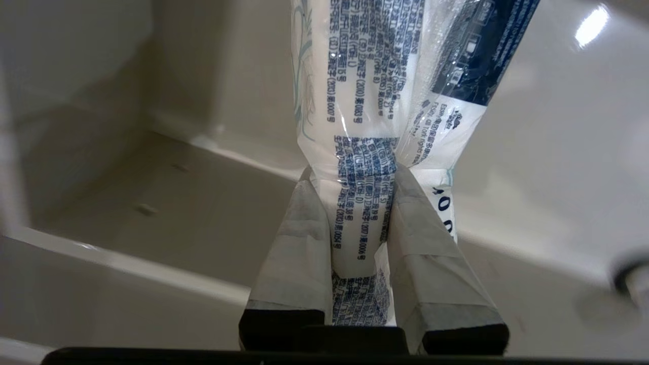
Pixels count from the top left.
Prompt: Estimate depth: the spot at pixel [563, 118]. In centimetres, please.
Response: 31.2 centimetres

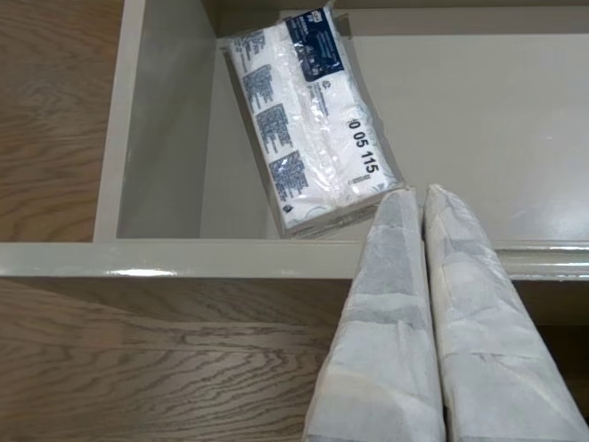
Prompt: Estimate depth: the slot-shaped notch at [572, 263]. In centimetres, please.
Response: 27.3 centimetres

